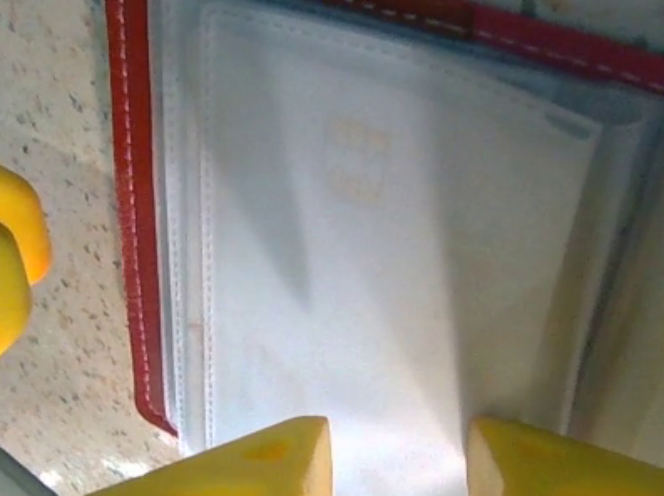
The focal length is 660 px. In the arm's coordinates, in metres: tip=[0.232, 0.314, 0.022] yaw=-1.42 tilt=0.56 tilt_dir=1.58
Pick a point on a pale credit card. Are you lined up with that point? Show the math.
Pale credit card: pixel (358, 166)
Spot straight below the gripper: (421, 426)
Error right in the picture ~ -0.009 m
Error up in the picture ~ 0.040 m
Picture right, in the arm's axes = (cos(yaw), sin(yaw)) = (cos(-1.42), sin(-1.42)) = (0.150, -0.989)
Picture up, in the arm's axes = (-sin(yaw), cos(yaw)) = (0.989, 0.150)
Move = error right * picture right + error up * picture up = -0.009 * (0.150, -0.989) + 0.040 * (0.989, 0.150) = (0.038, 0.015) m
Goal = tip + move = (0.232, 0.314) + (0.038, 0.015) = (0.270, 0.329) m
Distance to move = sqrt(0.038**2 + 0.015**2) = 0.041 m
Lined up (within 0.02 m)? 0.041 >= 0.02, so no
